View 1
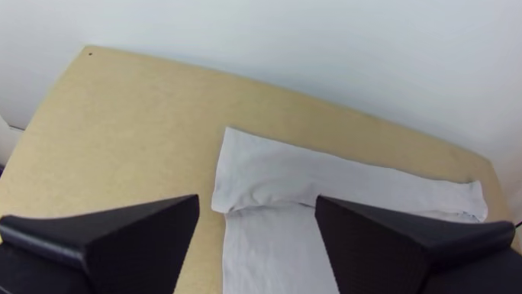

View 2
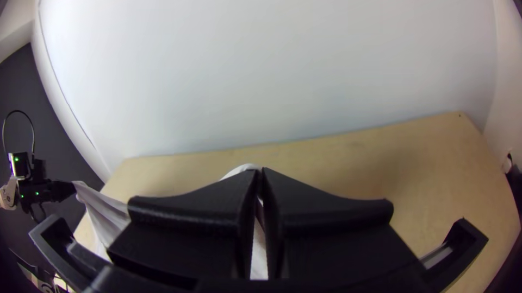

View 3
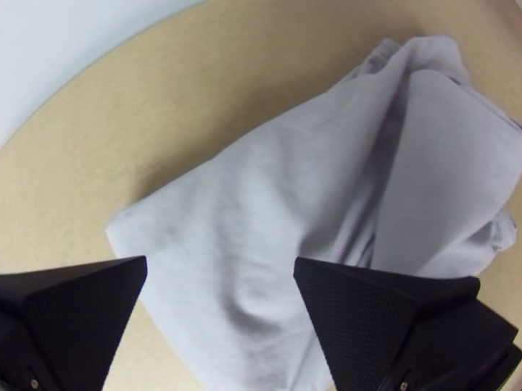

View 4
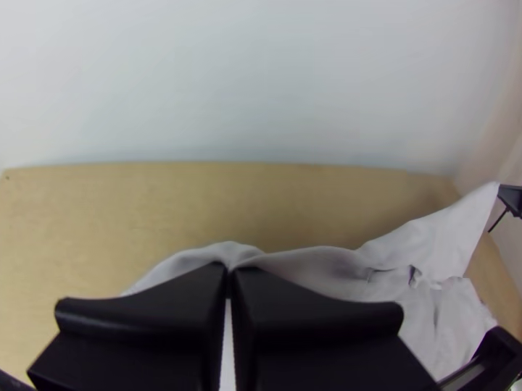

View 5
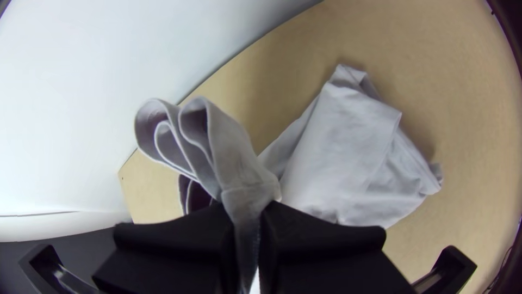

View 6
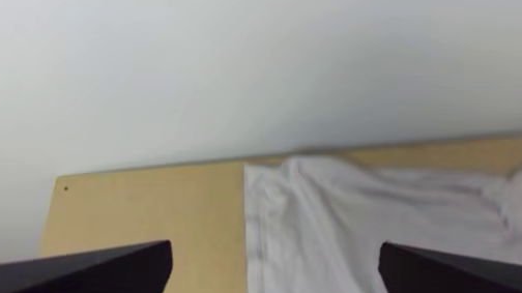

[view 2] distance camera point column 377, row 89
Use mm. 331
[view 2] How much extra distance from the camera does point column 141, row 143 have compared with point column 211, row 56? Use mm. 224
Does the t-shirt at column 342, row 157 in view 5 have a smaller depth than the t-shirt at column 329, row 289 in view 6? yes
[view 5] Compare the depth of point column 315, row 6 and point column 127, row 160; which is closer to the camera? point column 315, row 6
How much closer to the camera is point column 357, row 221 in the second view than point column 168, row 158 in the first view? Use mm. 289
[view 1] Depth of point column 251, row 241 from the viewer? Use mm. 296
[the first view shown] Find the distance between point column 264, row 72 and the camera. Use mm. 483
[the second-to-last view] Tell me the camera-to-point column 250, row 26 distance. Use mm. 264
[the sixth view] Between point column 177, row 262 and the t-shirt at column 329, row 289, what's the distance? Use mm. 191
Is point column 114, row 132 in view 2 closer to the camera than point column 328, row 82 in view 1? no
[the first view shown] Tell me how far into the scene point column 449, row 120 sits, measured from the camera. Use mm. 599
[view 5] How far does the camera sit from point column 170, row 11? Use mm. 176
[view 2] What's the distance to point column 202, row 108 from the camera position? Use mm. 448
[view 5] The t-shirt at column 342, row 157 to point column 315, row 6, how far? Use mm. 252
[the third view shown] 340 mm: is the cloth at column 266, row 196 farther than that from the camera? no
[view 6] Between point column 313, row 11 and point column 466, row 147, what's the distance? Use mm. 404
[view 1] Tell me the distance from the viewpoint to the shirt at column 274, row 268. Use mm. 284
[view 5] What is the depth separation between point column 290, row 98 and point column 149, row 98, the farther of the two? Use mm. 48
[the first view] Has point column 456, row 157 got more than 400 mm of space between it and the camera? yes
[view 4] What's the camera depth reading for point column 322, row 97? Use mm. 424
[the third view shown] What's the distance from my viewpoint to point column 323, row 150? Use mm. 136
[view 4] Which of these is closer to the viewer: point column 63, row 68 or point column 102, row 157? point column 63, row 68
